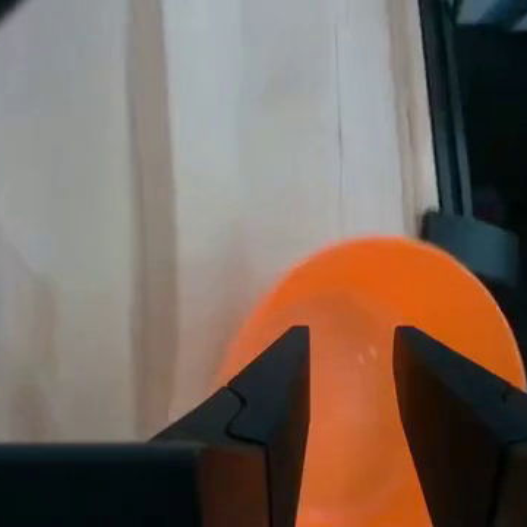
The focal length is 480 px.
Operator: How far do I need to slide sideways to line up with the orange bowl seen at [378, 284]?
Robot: 15 mm right, approximately.
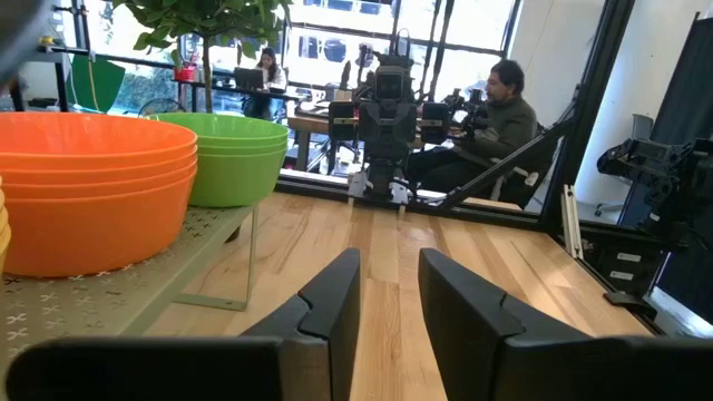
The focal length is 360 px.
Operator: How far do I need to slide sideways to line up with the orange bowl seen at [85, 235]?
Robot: 137 mm left, approximately.
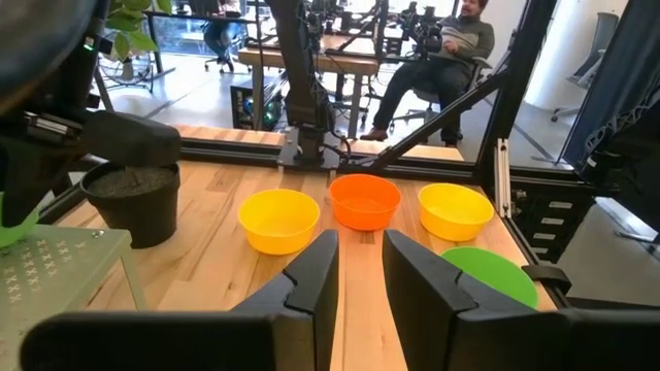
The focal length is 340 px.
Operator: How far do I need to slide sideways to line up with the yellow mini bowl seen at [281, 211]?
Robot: 94 mm left, approximately.
